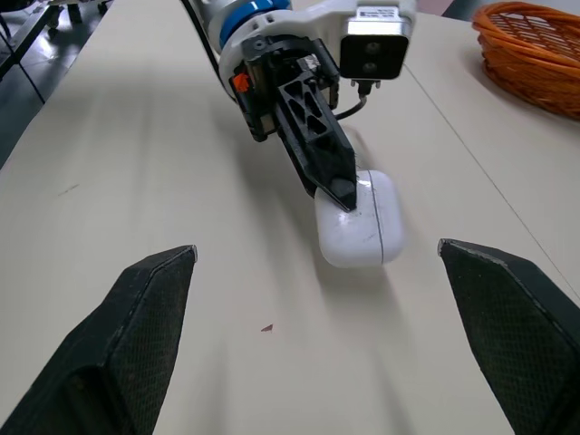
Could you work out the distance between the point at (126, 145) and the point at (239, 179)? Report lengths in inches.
3.9
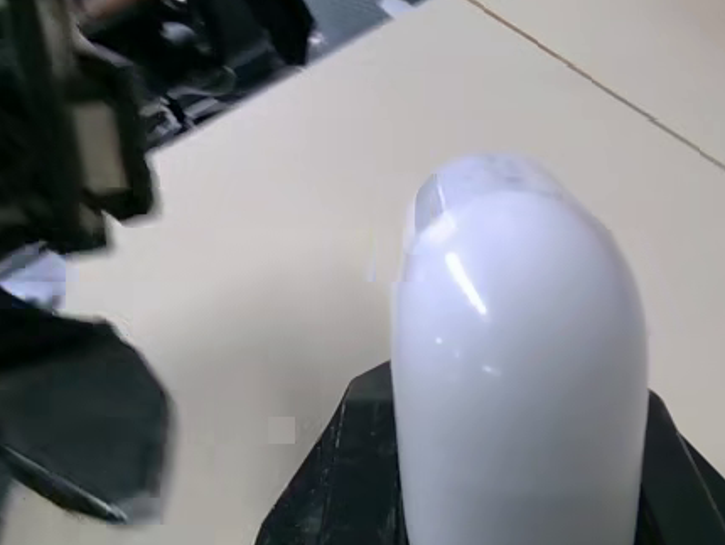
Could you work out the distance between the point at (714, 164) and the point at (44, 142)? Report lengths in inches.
11.3
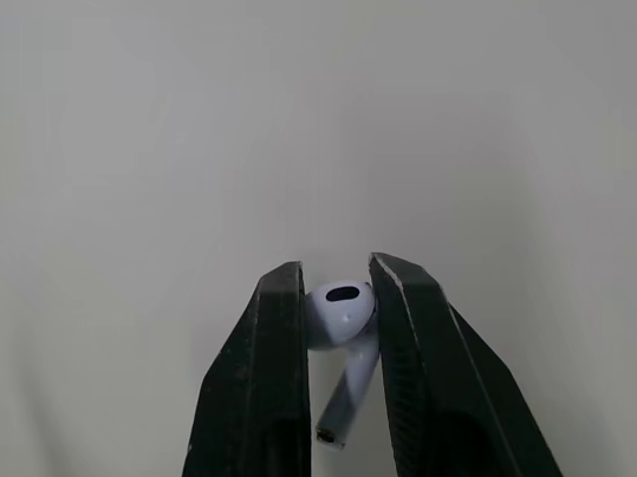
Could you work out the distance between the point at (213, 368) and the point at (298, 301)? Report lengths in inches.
0.7
